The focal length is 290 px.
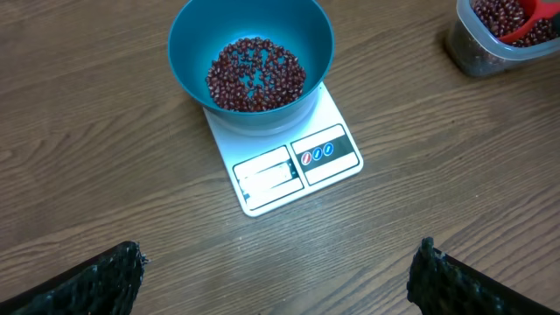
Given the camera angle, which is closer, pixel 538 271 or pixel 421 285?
pixel 421 285

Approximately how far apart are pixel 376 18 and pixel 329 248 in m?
0.343

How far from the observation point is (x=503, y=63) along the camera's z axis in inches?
13.81

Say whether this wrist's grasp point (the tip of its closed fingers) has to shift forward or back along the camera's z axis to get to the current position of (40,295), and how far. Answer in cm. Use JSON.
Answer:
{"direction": "back", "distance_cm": 3.6}

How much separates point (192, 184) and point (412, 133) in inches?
11.16

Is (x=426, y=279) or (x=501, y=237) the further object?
(x=501, y=237)

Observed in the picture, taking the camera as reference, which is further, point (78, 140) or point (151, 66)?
point (151, 66)

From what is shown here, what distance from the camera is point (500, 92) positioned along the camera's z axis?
1.274 ft

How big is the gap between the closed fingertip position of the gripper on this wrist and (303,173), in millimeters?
235

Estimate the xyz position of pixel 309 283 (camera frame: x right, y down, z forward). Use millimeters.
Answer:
(31, 136, 306)

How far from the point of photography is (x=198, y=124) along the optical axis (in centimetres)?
36.5

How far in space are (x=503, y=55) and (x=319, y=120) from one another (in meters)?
0.225

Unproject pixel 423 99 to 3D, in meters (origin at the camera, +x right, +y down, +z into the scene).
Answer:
(0.194, -0.080, 0.383)

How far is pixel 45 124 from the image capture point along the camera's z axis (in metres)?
0.361

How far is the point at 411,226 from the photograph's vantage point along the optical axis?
32.8 centimetres

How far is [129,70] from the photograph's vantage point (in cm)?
39.0

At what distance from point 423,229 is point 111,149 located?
389 mm

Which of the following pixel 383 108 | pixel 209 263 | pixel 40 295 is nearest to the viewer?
pixel 40 295

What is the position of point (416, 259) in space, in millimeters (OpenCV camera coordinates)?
(45, 34, 95)

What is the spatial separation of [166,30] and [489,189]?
48.4cm

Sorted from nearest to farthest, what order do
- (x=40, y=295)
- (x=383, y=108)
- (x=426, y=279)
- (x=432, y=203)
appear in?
(x=40, y=295) < (x=426, y=279) < (x=432, y=203) < (x=383, y=108)

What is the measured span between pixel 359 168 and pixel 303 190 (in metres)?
0.072

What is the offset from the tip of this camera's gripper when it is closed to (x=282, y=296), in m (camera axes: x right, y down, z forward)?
(0.003, 0.113, 0.207)

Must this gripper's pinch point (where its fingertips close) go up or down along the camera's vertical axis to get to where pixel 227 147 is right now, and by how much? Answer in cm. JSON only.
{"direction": "up", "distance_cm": 4.6}

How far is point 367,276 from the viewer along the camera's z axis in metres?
0.310

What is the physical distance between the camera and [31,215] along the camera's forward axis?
1.063ft

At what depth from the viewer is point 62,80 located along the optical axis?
38.3 cm
